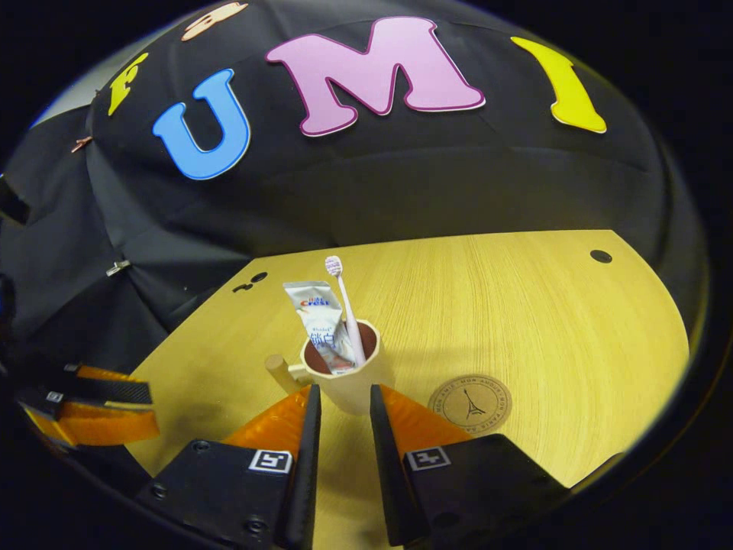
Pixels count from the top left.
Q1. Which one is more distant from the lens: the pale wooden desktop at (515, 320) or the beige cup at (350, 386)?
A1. The pale wooden desktop.

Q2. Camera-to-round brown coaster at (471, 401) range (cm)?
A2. 20.6 cm.

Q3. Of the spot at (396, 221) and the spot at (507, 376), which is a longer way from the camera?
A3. The spot at (396, 221).

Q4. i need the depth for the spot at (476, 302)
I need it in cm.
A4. 34.0 cm.

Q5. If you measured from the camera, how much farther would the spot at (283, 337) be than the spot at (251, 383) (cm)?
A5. 8.1 cm.

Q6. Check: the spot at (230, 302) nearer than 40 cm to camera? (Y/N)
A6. N.

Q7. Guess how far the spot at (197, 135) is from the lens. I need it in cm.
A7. 40.5 cm.

